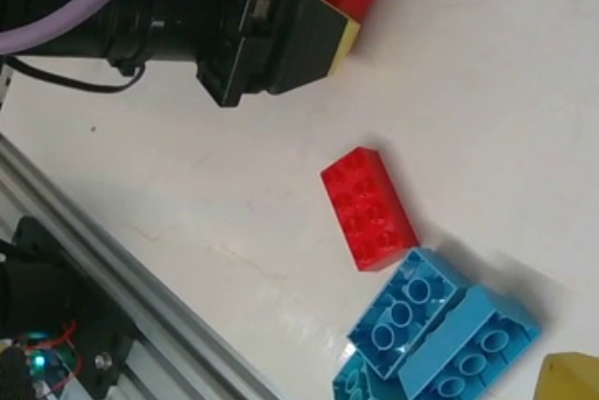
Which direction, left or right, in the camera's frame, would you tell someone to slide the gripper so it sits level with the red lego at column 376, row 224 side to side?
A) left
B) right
B) right
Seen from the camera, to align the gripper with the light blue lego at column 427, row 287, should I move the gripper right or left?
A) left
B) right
B) right
